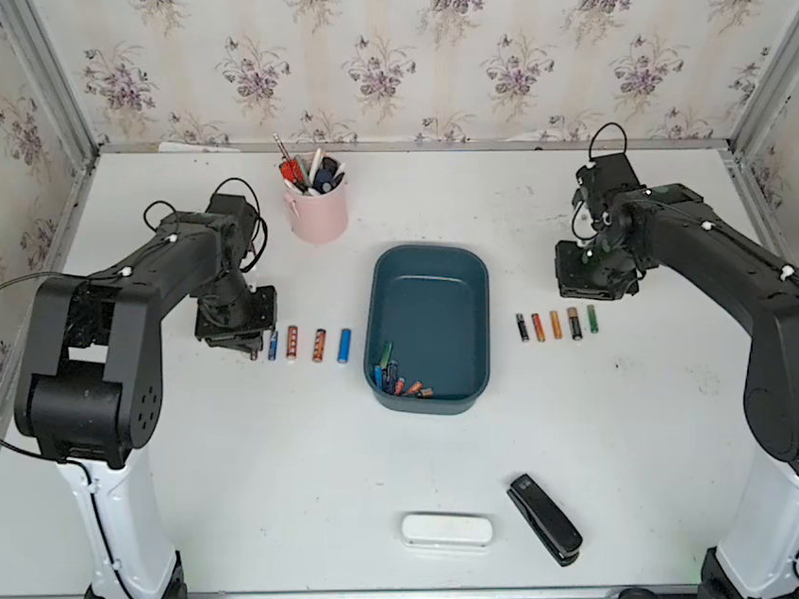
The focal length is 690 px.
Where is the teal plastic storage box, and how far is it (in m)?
(437, 315), 1.000 m
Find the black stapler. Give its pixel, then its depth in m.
(557, 533), 0.786 m
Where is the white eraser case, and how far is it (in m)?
(413, 528), 0.798 m
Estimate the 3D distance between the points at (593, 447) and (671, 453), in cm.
10.5
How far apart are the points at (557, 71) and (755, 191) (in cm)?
42.9
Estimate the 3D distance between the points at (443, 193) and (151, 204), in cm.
54.8
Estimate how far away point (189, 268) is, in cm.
66.1
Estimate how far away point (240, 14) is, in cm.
107.0
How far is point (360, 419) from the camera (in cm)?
91.3
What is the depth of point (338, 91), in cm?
118.3
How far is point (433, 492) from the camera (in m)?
0.853
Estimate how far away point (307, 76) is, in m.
1.158
